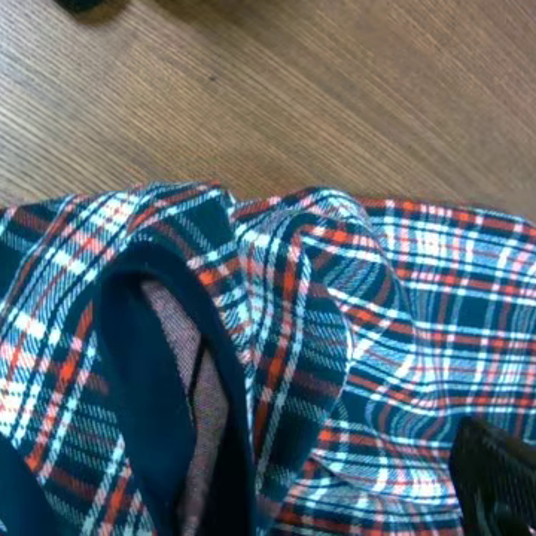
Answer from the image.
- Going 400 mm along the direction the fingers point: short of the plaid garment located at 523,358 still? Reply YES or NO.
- NO
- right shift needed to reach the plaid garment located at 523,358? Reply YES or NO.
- YES
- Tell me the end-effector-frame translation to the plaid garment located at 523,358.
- right 202 mm, then down 122 mm, then forward 192 mm
